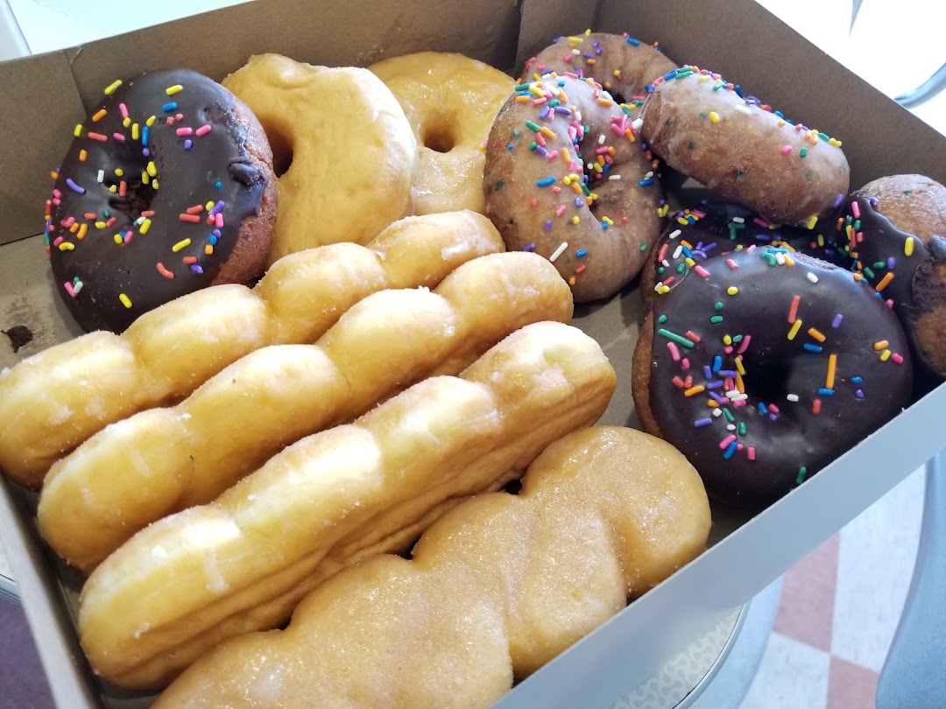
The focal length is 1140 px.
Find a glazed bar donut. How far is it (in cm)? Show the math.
Position in the image: (335, 504)
Opposite edges: (86, 648), (601, 353)
Apparent span = sqrt((601 - 86)^2 + (648 - 353)^2) = 594 px
True span ≈ 15.5 cm
Depth = focal length * true span / apparent span = 1140 * 15.5 / 594 = 29.7 cm
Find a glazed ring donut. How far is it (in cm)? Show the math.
Position in the image: (767, 369)
Opposite edges: (635, 403), (906, 335)
Apparent span = sqrt((906 - 635)^2 + (403 - 335)^2) = 279 px
True span ≈ 8.5 cm
Depth = focal length * true span / apparent span = 1140 * 8.5 / 279 = 34.7 cm
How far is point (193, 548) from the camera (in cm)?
28.4
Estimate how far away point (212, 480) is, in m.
0.31
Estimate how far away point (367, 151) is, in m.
0.36
